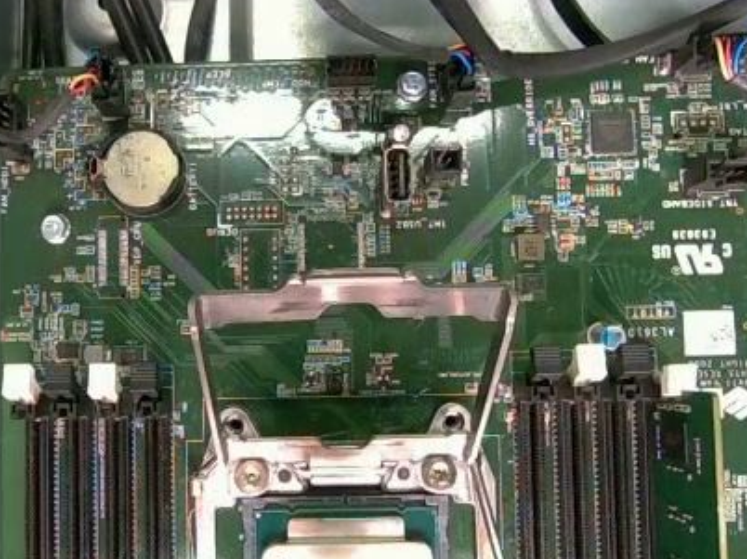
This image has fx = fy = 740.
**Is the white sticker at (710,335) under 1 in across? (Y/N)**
Y

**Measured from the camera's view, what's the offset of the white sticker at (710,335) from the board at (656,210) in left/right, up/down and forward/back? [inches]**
right: 0.5 in, down: 1.3 in and back: 0.1 in

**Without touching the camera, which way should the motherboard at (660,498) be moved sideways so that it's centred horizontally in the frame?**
left

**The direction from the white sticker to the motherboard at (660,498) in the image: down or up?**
down

